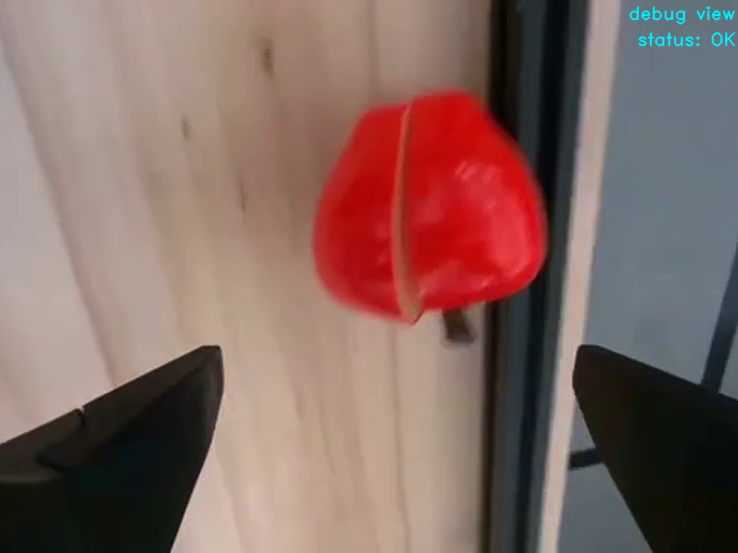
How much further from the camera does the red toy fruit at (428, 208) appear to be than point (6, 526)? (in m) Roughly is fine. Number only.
0.07
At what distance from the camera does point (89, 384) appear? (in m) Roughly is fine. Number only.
0.16
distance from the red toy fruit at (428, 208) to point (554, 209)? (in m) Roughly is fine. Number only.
0.06
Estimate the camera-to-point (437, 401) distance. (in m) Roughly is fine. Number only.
0.20
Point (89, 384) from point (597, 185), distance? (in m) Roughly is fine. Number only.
0.18
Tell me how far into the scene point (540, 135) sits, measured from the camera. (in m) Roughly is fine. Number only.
0.15
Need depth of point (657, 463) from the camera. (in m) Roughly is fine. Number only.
0.08
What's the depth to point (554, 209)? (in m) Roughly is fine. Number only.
0.16
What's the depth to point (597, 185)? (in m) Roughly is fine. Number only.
0.16
